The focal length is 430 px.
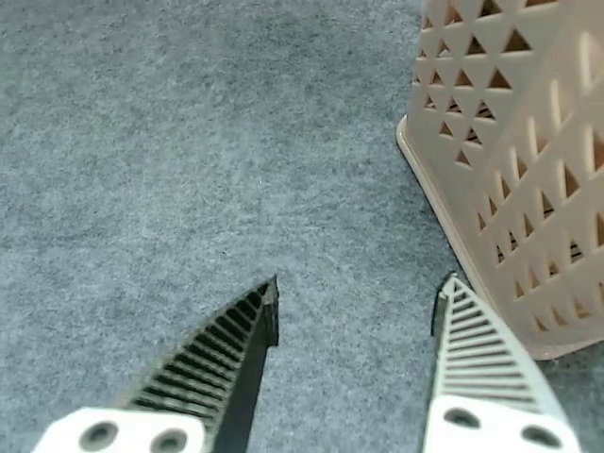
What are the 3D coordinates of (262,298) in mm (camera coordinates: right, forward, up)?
(-11, 119, -20)

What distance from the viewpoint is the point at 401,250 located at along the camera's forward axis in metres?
0.215

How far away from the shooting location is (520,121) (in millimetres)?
129

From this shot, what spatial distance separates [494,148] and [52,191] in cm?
23.6

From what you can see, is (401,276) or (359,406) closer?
(359,406)

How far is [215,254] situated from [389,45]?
0.168 meters

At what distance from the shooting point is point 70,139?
0.265m

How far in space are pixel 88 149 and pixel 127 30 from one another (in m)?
0.097

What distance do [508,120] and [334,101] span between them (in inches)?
5.36

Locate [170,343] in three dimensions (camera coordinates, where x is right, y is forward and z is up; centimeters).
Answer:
(-6.4, 20.9, -5.7)

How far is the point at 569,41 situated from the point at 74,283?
235 millimetres

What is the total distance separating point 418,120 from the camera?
8.11 inches

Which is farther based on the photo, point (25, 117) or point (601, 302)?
point (25, 117)

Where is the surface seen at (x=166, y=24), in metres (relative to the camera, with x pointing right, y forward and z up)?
(-0.093, 0.296, 0.140)

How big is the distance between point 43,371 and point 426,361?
184 mm

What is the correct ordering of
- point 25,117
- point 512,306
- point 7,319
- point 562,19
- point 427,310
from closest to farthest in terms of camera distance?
point 562,19 → point 512,306 → point 427,310 → point 7,319 → point 25,117

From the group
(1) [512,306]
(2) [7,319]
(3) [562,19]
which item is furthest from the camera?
(2) [7,319]

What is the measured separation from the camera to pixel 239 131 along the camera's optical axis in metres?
0.254

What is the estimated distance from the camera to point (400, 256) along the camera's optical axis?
0.214 metres

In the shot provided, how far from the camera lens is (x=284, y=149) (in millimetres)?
246

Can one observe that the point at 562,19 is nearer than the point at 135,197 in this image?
Yes

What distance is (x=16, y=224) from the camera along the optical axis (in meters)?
0.245

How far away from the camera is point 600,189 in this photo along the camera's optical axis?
105 mm
